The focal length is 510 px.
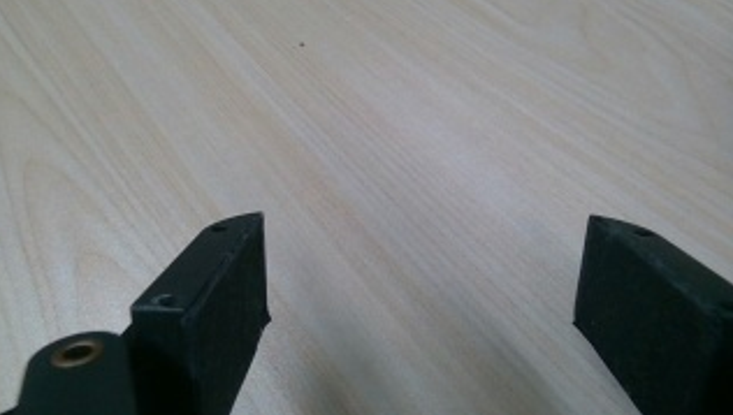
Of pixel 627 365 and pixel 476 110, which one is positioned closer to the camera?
pixel 627 365

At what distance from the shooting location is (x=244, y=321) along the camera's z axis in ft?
0.28

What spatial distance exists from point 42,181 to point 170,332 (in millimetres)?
119

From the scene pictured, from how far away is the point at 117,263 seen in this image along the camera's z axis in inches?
5.45

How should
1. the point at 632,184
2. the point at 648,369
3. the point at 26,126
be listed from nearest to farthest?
the point at 648,369, the point at 632,184, the point at 26,126

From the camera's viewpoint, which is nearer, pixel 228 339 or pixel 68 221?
pixel 228 339

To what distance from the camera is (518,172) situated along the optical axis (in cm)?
14.5

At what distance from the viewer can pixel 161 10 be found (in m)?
0.20

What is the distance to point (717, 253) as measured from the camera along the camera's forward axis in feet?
0.42

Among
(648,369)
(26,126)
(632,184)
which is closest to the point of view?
(648,369)

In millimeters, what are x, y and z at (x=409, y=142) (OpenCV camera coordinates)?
(13, -20, 154)

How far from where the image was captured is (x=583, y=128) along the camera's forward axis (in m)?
0.15

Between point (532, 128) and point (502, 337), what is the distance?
0.219 ft

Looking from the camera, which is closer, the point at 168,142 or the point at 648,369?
the point at 648,369

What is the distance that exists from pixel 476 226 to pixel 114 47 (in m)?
0.15

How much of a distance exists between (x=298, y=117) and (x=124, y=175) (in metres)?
0.06

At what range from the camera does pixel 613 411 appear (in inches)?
4.34

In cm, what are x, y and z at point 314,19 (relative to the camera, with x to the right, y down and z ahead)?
(-1.9, -7.0, 18.7)

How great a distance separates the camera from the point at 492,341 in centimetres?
12.0

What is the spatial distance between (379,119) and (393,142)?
1.0 cm

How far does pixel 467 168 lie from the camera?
0.15 meters

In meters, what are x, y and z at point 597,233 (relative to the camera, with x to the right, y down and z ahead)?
(0.041, 0.005, 0.089)

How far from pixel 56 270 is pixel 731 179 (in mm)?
189
